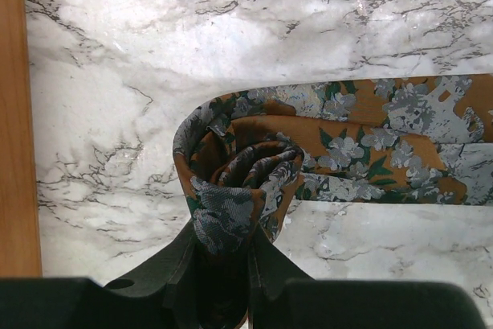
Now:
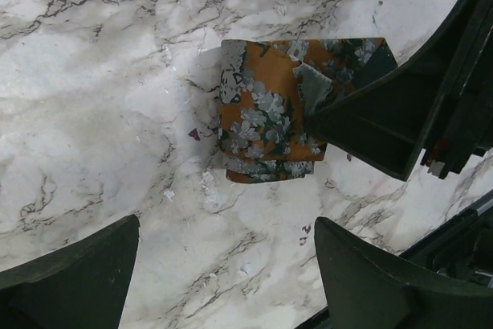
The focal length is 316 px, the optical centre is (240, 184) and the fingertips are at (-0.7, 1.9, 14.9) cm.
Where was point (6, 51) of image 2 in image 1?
[195, 26]
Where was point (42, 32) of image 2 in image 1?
[235, 15]
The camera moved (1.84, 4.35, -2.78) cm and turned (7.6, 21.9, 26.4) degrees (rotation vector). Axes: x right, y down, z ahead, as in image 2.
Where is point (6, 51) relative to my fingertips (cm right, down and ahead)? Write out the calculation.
In image 1: (195, 26)
Lens distortion: small
With the camera's turn undone = (195, 26) rotated by (-7.6, -21.9, -26.4) degrees = (-1, 121)
Parallax in y = 121 - 51 = 70 px
Pixels from centre = 121 - 184 = -63 px
Depth = (focal length * move down - pixels from centre * move ahead) / parallax = (316 * 4.35 - (-63) * (-2.78)) / 70 = (1374.6 - 175.14) / 70 = 1199.46 / 70 = 17.1 cm
Right of the camera ~ -12.8 cm
Down from the camera ~ -7.3 cm
Offset = (right, down, depth) - fingertips = (-12.8, -7.3, 17.1) - (-0.7, 1.9, 14.9) = (-12.1, -9.2, 2.2) cm
Between the fingers? no
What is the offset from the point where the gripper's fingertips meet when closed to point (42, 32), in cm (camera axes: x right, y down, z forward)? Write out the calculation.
In image 1: (235, 15)
Lens distortion: small
With the camera's turn undone = (235, 15) rotated by (-7.6, -21.9, -26.4) degrees = (42, 97)
Parallax in y = 97 - 32 = 65 px
Pixels from centre = 97 - 184 = -87 px
Depth = (focal length * move down - pixels from centre * move ahead) / parallax = (316 * 4.35 - (-87) * (-2.78)) / 65 = (1374.6 - 241.86) / 65 = 1132.74 / 65 = 17.4 cm
Right of the camera ~ -11.0 cm
Down from the camera ~ -8.5 cm
Offset = (right, down, depth) - fingertips = (-11.0, -8.5, 17.4) - (-0.7, 1.9, 14.9) = (-10.3, -10.4, 2.5) cm
Between the fingers? no
